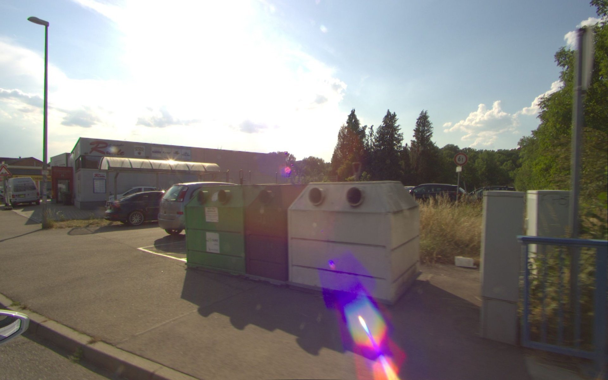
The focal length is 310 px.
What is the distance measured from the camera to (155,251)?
7211 mm

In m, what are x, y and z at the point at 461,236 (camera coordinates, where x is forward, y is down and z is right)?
(7.15, 0.91, 3.60)

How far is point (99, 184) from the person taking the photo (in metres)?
21.7

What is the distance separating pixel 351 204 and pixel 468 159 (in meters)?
12.8

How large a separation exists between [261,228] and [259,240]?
17 cm

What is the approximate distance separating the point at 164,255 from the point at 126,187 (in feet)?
61.9

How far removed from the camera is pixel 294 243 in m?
4.41

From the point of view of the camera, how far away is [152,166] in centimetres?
1573

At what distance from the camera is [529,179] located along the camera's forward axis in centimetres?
7682

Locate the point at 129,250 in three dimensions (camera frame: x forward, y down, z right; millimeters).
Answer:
(7484, 1256, -4213)

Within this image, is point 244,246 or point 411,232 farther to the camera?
point 244,246

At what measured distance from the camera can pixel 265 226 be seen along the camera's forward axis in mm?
4646

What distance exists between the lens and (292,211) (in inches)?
173

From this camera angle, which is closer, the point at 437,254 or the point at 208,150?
the point at 437,254

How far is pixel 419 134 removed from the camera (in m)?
42.3

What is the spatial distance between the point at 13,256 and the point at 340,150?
40.2m

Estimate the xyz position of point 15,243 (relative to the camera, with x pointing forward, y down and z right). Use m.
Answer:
(9.06, 1.33, -8.42)

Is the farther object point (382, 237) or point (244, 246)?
point (244, 246)

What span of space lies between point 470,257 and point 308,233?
13.2ft

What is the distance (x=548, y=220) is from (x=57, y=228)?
15.8 m

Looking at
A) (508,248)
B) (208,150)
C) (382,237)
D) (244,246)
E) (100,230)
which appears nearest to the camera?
(508,248)

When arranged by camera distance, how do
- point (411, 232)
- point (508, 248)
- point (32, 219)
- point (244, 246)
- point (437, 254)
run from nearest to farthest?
1. point (508, 248)
2. point (411, 232)
3. point (244, 246)
4. point (437, 254)
5. point (32, 219)

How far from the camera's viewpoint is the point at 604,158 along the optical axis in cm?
791
